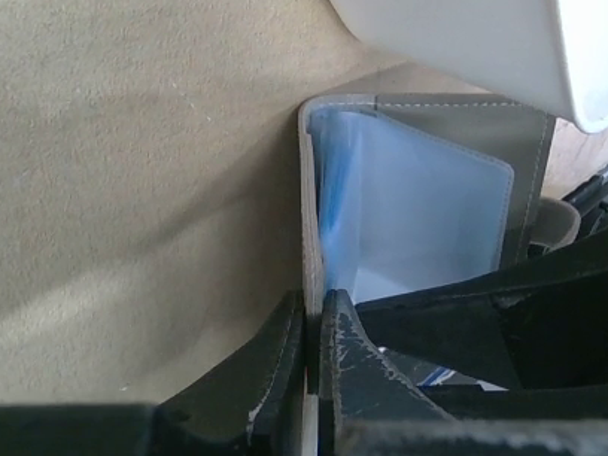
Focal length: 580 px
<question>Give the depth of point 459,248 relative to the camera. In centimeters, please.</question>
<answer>~19.5 cm</answer>
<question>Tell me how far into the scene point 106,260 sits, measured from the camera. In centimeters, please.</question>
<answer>~15.2 cm</answer>
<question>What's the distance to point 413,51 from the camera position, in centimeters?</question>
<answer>~15.1 cm</answer>
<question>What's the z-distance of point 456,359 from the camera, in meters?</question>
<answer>~0.187 m</answer>
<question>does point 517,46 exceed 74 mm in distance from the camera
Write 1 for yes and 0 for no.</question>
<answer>1</answer>
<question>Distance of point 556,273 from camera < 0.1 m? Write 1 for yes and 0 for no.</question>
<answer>0</answer>
